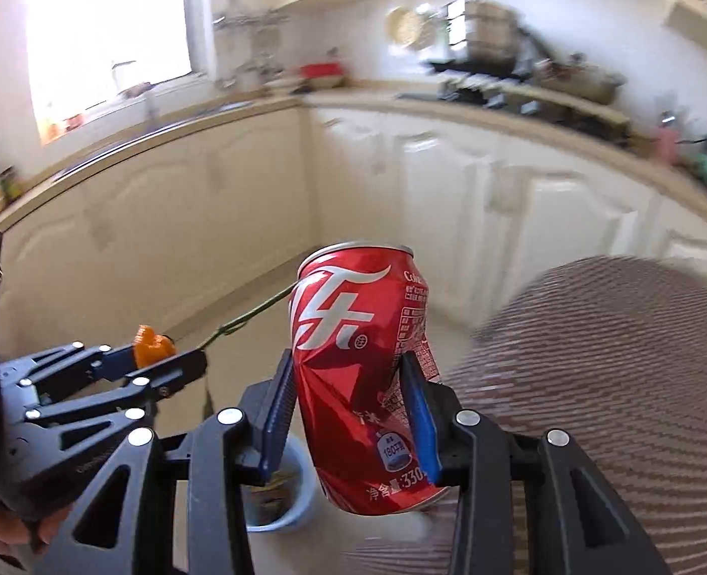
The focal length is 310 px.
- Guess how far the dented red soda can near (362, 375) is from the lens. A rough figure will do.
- Approximately 107 millimetres.
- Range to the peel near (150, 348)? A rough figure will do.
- Approximately 152 millimetres.
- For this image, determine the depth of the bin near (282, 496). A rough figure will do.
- Approximately 658 millimetres.
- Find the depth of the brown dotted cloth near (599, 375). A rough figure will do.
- Approximately 172 millimetres.
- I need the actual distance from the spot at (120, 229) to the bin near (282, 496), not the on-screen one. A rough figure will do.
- Approximately 941 millimetres.
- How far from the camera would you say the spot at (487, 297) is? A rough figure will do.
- Approximately 927 millimetres.
